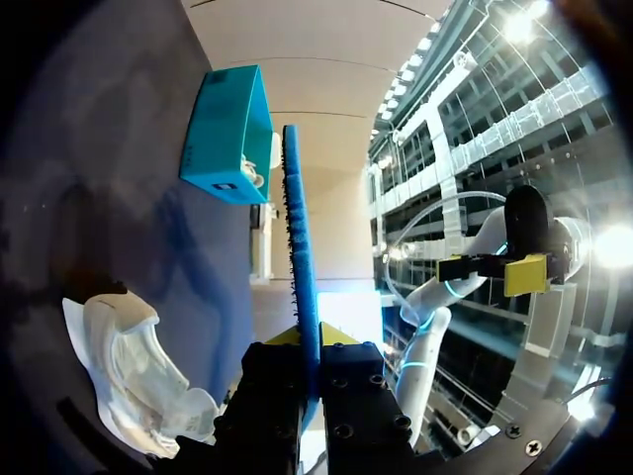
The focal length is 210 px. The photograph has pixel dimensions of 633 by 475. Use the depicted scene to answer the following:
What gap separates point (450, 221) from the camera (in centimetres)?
434.7

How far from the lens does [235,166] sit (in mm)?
355

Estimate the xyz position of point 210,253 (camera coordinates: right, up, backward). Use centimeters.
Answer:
(-29.4, -3.2, -53.8)

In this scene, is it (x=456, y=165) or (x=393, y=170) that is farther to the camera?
(x=393, y=170)

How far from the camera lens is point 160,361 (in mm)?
166

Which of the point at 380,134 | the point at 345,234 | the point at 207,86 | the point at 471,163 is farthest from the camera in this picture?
the point at 380,134

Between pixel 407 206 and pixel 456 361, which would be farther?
pixel 407 206

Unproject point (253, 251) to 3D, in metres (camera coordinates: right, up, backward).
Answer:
(-0.598, -0.093, -1.993)

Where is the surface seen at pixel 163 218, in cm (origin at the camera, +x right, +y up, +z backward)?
(-27.6, 4.4, -30.9)

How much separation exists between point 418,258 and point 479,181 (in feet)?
9.417

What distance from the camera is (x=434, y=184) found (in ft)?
15.482

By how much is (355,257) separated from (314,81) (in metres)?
2.005

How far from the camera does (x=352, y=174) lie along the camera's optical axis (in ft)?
8.864

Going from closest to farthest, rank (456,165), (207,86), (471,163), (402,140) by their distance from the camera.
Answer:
(207,86)
(471,163)
(456,165)
(402,140)

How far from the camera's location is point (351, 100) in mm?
1855

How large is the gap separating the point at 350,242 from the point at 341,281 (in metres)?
0.473

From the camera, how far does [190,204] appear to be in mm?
413

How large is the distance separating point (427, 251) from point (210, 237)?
584.6 cm

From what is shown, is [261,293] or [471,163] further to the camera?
[471,163]

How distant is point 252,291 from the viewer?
2.202 metres

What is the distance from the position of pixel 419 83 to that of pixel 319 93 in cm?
469.5

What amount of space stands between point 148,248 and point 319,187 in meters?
2.467

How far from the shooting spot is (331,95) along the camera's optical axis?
1.803 meters
